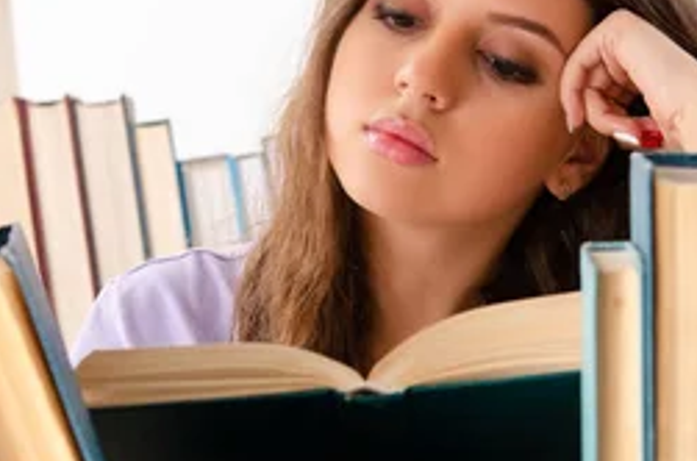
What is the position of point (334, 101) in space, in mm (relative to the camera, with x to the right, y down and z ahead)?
(-12, -109, 1380)

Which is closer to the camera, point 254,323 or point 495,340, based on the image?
point 495,340

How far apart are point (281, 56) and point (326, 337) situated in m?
1.28

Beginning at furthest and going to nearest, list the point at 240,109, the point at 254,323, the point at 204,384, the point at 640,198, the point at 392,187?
the point at 240,109
the point at 254,323
the point at 392,187
the point at 204,384
the point at 640,198

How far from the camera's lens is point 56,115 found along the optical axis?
2043 millimetres

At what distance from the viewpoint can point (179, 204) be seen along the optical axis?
212 centimetres

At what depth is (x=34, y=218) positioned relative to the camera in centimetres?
205

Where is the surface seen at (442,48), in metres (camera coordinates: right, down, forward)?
(0.07, -0.14, 1.30)

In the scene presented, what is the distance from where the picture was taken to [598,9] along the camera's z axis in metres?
1.39

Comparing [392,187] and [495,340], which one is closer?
[495,340]

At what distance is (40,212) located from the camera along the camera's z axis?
6.75 ft

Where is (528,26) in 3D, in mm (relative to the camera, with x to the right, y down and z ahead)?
(145, -164, 1323)

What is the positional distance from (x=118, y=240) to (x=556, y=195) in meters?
0.77

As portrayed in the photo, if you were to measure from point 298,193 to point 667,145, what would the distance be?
1.55 feet

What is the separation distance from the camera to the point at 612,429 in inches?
24.0

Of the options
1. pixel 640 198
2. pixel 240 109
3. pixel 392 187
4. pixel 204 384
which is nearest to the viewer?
pixel 640 198

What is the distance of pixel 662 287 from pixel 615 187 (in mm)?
934

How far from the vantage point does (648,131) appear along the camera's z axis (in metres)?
1.26

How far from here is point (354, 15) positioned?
1.47 metres

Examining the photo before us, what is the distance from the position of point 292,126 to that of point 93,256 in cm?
57

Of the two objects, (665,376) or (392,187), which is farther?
(392,187)

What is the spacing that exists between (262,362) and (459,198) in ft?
2.15

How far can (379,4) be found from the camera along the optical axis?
53.8 inches
